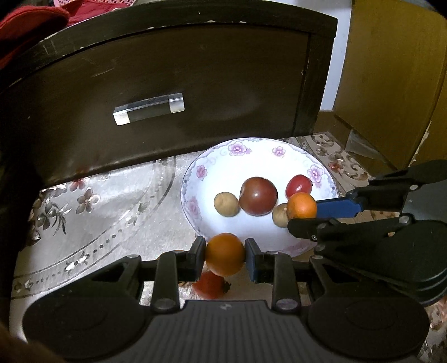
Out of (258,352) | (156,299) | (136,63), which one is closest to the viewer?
(258,352)

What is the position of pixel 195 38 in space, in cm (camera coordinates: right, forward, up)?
(-3.4, 19.2, 18.2)

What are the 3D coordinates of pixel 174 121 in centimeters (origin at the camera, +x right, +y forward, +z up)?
(-7.0, 27.0, 10.0)

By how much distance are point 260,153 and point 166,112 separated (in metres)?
0.142

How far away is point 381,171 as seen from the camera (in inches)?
24.58

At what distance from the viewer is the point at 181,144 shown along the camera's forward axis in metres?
0.300

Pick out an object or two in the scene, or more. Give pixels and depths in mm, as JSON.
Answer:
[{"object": "cloth", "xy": [112, 201], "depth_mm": 257}, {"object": "small red tomato", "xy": [210, 285], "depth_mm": 171}, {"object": "flowered plate", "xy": [246, 159], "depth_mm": 290}]

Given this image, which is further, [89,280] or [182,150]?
[182,150]

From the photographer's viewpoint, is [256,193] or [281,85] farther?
[281,85]

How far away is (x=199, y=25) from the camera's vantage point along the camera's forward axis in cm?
18.0

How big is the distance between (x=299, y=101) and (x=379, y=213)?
21.1cm

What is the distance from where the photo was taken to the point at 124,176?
283 millimetres

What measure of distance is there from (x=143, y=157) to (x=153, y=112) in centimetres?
8.5

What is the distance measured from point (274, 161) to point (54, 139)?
0.326 metres

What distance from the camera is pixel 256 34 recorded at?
20.3 cm

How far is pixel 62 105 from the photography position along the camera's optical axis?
0.191 meters

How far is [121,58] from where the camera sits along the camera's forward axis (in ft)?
0.597

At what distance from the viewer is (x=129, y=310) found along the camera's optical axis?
5.3 cm
